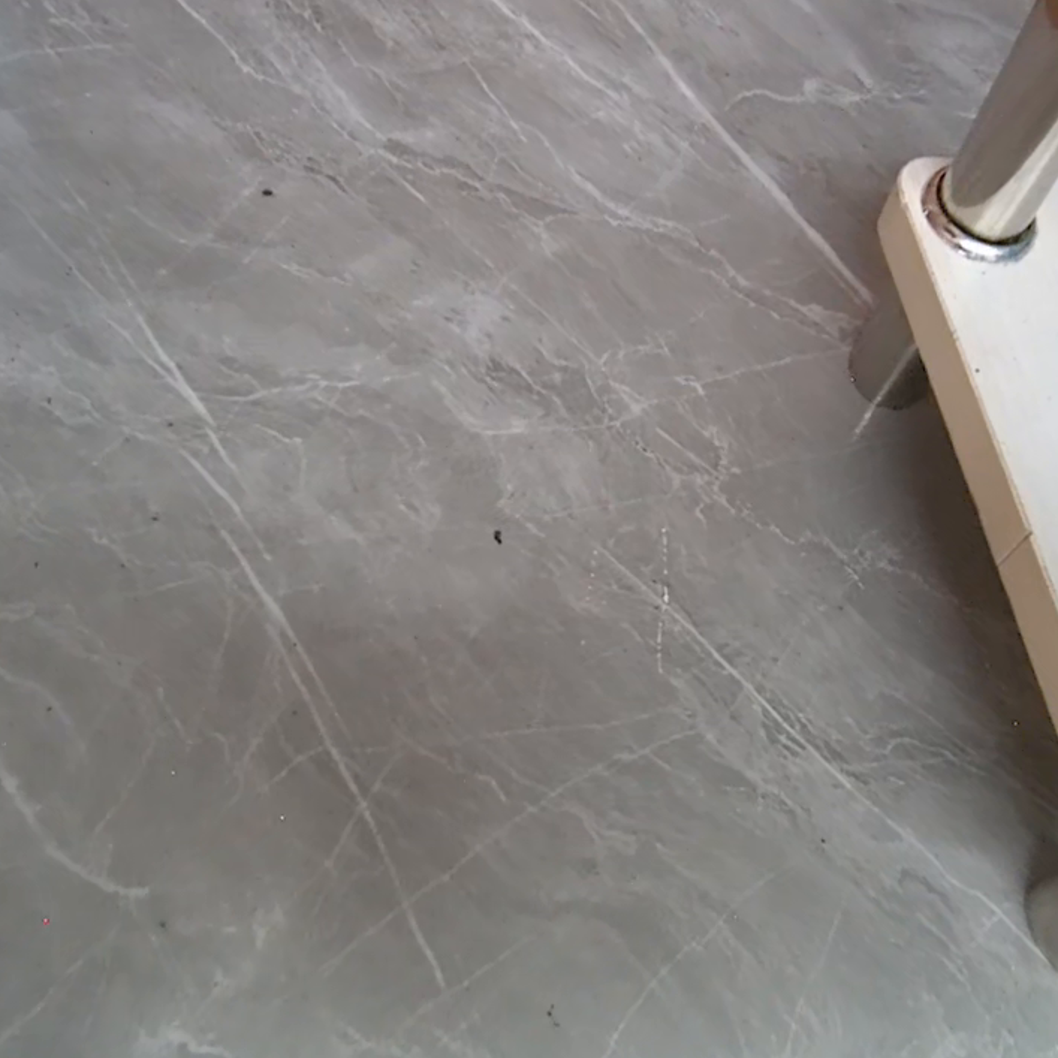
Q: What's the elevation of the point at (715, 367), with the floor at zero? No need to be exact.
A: 0 centimeters
